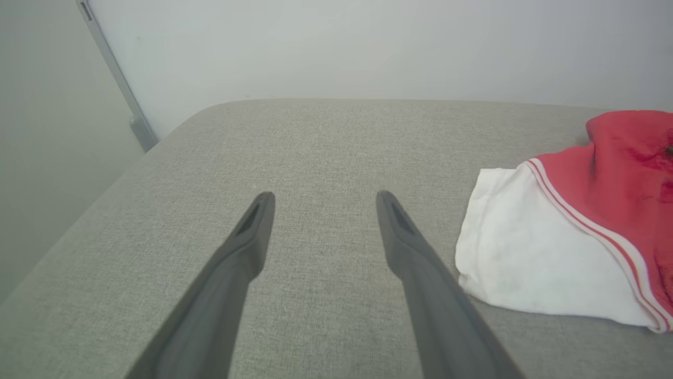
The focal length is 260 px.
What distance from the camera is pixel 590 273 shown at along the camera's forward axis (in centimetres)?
18.2

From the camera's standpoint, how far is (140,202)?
0.27m

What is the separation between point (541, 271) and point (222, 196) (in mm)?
286

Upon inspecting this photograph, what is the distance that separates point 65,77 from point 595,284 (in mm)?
890

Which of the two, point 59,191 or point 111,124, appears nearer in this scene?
point 59,191

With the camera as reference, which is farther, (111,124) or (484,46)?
(111,124)

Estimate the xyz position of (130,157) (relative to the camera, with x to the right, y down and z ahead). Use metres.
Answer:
(-0.573, -0.070, 0.703)

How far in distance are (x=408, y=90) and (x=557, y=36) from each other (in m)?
0.30

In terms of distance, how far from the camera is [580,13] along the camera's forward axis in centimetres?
45.1

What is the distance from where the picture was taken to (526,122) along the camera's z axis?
0.35 meters

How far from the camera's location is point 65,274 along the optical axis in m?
0.22

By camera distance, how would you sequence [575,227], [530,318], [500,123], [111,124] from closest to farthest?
1. [530,318]
2. [575,227]
3. [500,123]
4. [111,124]

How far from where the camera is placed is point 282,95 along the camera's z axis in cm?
63.7

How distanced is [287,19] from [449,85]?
37.9 cm

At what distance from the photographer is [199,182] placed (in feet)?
0.93

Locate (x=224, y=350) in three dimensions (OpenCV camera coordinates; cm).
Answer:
(-2.8, 4.2, 6.3)

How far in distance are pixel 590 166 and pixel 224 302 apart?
1.075ft

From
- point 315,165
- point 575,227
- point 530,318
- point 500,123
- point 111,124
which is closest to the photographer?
point 530,318

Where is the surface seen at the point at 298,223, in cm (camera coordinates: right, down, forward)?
(-3.3, 3.8, 23.0)

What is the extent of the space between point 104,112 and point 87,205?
0.23 metres

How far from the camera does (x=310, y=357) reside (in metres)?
0.16

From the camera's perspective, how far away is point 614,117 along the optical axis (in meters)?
0.26

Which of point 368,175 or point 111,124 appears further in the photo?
point 111,124
